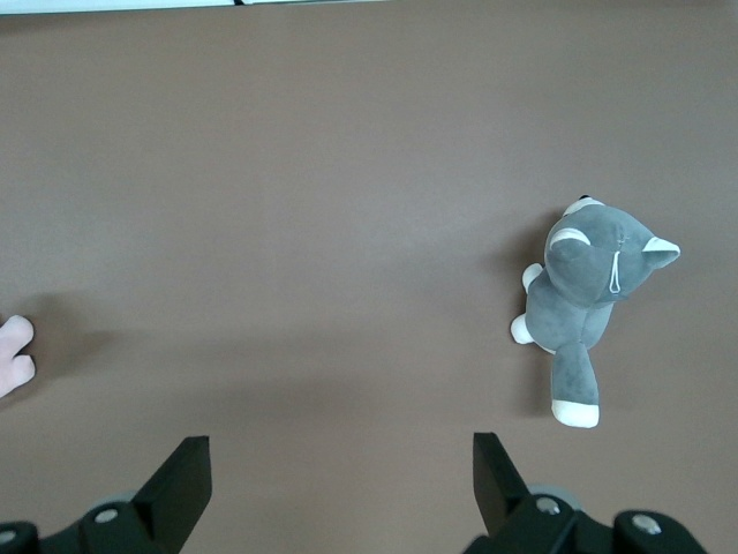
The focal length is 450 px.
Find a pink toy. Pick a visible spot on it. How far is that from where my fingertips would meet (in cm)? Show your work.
Where the fingertips would meet: at (342, 441), depth ≈ 16.4 cm
Pink toy: at (16, 334), depth ≈ 59.1 cm
Ahead = object depth - fingertip depth = 59.1 - 16.4 = 42.7 cm
Right of the fingertips ≈ -46.4 cm
Down from the fingertips ≈ 1.4 cm
Distance = √(ahead² + right² + down²) = √(42.7² + (-46.4)² + 1.4²) = 63.1 cm
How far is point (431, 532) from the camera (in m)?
0.635
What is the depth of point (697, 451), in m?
0.634
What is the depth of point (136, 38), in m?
0.611
